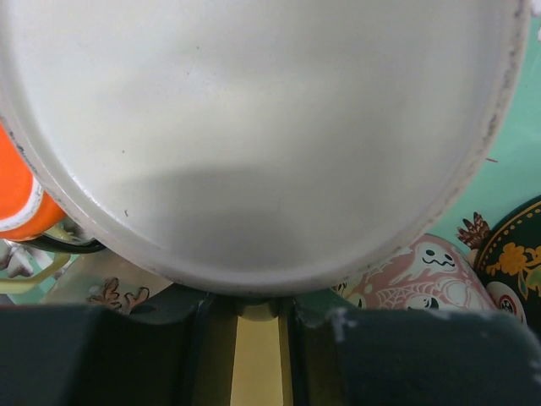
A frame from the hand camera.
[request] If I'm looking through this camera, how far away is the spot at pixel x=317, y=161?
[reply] About 3.3 inches.
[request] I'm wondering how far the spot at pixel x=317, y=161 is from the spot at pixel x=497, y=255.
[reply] About 6.0 inches.
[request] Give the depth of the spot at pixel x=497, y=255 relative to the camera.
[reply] About 7.1 inches.
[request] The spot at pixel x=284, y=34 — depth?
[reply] About 3.1 inches.
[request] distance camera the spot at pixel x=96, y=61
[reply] About 3.2 inches.
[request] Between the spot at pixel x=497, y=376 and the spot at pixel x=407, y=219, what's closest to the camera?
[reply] The spot at pixel x=497, y=376.
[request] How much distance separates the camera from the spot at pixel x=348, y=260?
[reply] About 3.3 inches.
